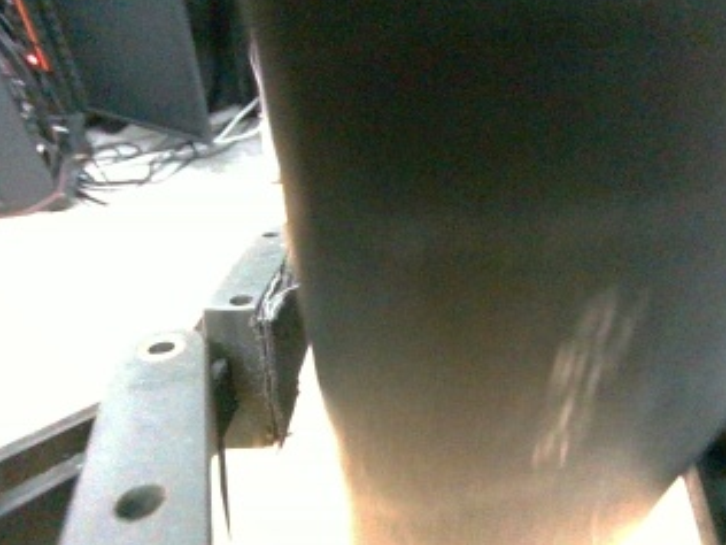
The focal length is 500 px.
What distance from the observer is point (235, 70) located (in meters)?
1.86

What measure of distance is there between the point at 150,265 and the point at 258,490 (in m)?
0.16

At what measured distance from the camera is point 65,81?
1624 millimetres

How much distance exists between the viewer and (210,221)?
0.34 m

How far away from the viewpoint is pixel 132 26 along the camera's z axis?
4.590 feet

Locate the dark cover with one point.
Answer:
(554,226)

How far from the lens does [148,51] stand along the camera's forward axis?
1422 mm

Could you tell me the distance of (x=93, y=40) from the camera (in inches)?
59.51

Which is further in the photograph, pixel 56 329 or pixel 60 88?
pixel 60 88

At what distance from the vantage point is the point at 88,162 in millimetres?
1632

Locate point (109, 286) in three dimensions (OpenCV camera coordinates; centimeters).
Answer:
(-14.1, 0.8, 28.8)

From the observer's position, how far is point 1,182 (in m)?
1.24

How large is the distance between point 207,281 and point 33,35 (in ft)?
5.33

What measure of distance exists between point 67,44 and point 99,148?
324 millimetres

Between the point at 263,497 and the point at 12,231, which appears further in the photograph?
the point at 12,231

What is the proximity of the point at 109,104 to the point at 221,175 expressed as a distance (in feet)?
1.38

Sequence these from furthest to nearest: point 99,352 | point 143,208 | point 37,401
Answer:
point 143,208 → point 99,352 → point 37,401

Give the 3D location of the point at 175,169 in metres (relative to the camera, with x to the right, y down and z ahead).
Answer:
(-0.612, -0.341, 1.678)
